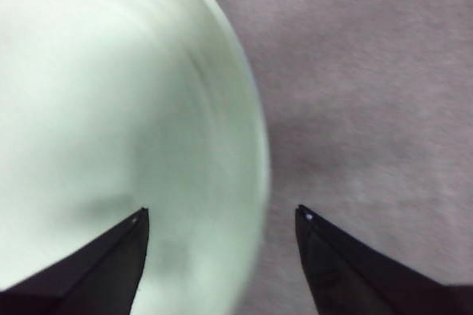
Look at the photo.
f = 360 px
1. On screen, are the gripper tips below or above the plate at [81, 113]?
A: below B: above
A
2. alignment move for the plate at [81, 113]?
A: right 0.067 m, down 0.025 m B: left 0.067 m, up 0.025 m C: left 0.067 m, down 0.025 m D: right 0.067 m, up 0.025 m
B
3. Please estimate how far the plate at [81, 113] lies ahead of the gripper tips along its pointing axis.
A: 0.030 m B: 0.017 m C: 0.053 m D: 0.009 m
C
